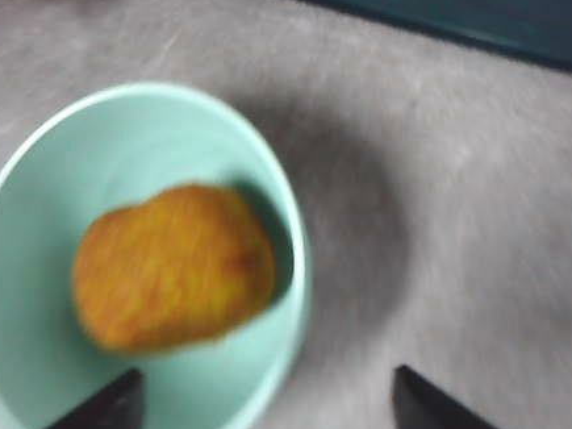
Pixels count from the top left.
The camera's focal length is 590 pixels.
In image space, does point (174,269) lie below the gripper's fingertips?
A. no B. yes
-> A
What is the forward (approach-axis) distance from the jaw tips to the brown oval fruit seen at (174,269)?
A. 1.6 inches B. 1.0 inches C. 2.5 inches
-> C
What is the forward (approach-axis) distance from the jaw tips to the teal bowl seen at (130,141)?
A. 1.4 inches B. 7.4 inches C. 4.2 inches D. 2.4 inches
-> C
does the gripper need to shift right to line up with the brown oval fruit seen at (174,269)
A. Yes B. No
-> B
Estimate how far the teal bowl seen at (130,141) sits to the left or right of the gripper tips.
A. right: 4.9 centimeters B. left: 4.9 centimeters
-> B
